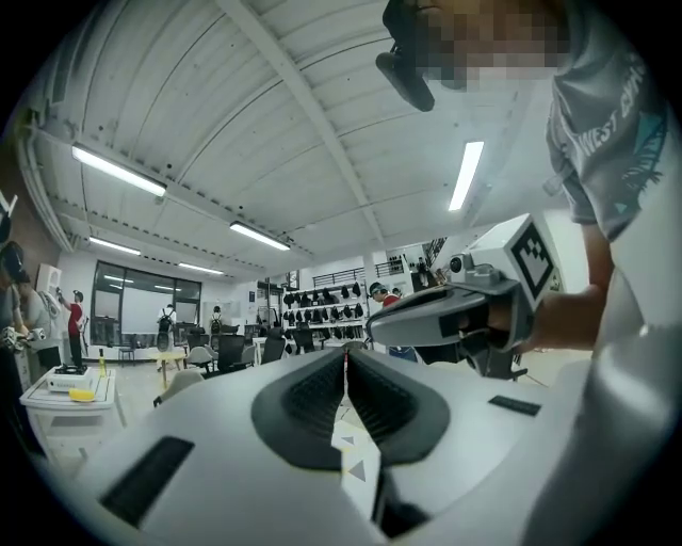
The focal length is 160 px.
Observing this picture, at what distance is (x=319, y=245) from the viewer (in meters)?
3.894

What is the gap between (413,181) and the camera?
6.587 feet

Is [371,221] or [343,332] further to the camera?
[343,332]

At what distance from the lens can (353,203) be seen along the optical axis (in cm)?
243.9

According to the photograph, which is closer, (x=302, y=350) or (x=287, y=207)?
(x=287, y=207)

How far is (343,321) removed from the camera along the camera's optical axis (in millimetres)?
3246

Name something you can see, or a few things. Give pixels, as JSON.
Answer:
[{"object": "patterned tablecloth", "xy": [353, 469]}]

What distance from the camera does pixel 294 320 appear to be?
362.1cm

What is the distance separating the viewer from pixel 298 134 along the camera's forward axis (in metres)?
1.250

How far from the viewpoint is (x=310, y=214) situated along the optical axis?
263.0cm

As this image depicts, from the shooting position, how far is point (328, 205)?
2.438 metres

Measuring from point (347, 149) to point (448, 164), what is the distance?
1.343 metres

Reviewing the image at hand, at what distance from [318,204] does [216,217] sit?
152.1 centimetres

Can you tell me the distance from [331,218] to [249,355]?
9.059 ft

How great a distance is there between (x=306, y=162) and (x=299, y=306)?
119.33 inches

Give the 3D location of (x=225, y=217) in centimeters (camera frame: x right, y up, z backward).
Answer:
(-179.0, 87.0, -202.3)

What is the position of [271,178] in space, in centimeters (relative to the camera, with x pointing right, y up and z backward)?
(-91.3, 119.8, -173.0)

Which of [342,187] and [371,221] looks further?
[371,221]
